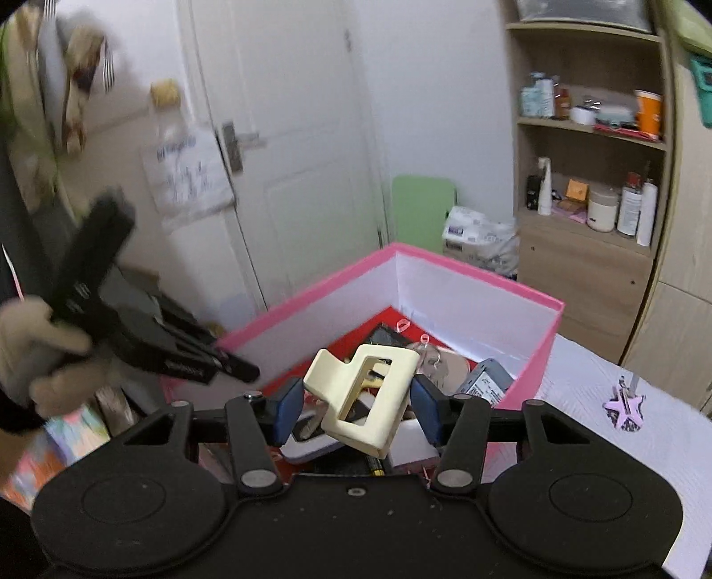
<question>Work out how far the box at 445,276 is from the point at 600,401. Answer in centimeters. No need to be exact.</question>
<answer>22</answer>
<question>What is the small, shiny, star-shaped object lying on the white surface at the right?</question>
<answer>A purple star clip</answer>
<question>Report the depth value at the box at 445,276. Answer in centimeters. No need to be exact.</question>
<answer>34</answer>
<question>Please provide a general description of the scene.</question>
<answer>The photo shows an indoor room in which a black gripper holds a cream-coloured object over a pink-edged box of assorted small items. Another robotic gripper is visible on the left. A door and shelves holding bottles and containers stand in the background.</answer>
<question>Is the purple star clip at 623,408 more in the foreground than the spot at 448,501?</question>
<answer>no</answer>
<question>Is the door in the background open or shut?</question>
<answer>Shut</answer>
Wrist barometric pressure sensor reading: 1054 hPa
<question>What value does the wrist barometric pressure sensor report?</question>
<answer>The wrist barometric pressure sensor reports 1054 hPa.</answer>
